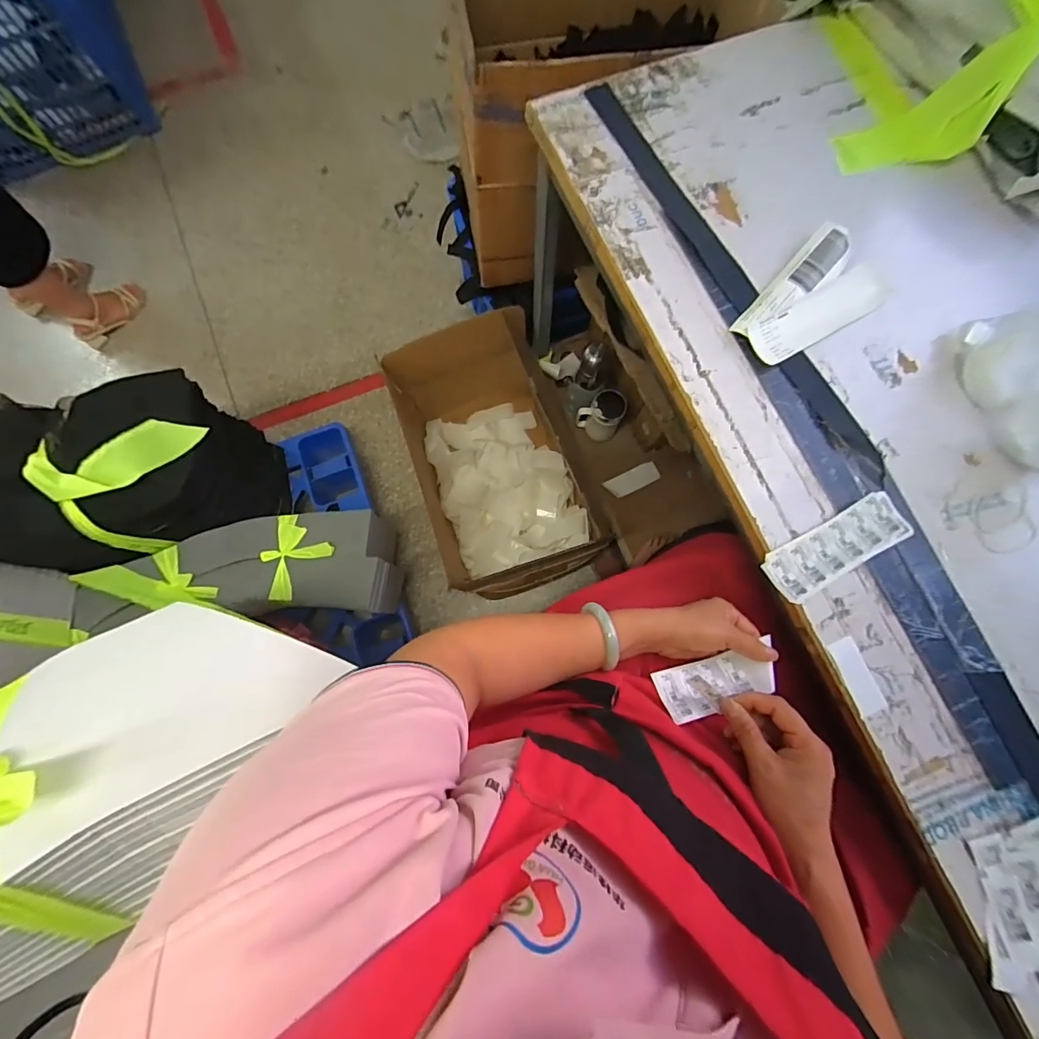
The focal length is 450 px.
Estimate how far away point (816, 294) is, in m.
0.542
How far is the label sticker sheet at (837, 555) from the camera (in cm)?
48.6
